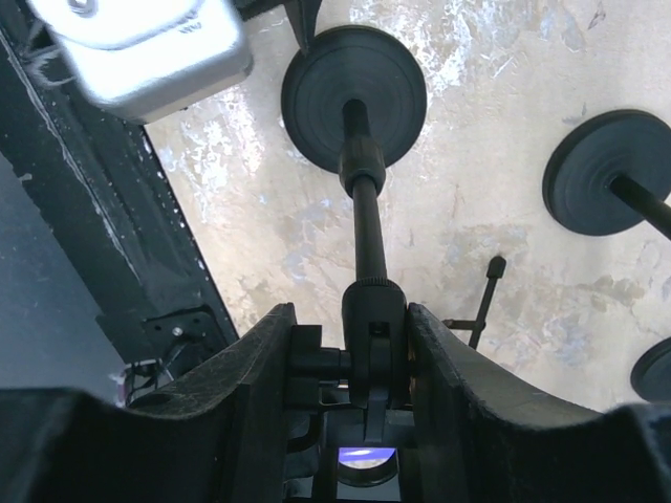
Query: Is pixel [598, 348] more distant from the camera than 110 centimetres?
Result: no
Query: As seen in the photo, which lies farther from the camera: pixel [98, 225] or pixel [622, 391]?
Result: Pixel [622, 391] is deeper.
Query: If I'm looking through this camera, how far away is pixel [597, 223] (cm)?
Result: It's roughly 38.7 centimetres from the lens.
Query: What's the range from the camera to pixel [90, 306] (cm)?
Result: About 44.7 centimetres.
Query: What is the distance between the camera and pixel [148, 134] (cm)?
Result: 36.6 centimetres from the camera.
